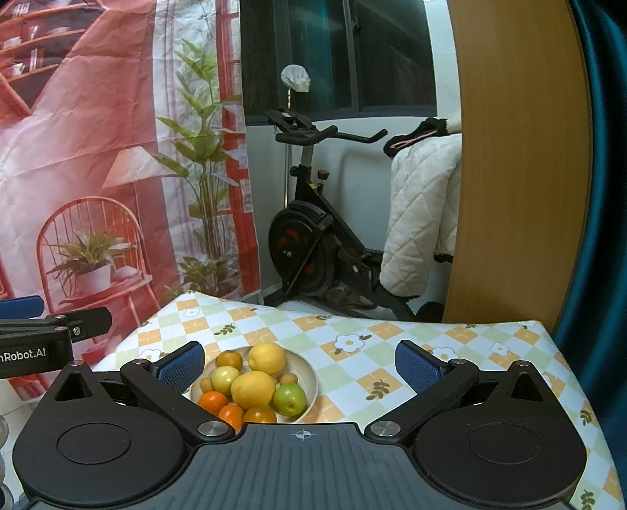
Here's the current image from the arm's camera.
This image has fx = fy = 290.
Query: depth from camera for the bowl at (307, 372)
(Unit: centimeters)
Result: roughly 44.6 centimeters
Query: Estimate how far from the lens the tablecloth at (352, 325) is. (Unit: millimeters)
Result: roughly 587 millimeters
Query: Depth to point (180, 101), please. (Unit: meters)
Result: roughly 0.870 meters
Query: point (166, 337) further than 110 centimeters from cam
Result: no
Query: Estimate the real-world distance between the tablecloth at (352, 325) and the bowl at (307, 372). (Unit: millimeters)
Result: roughly 177 millimeters
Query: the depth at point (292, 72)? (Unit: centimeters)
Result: roughly 144.3 centimeters
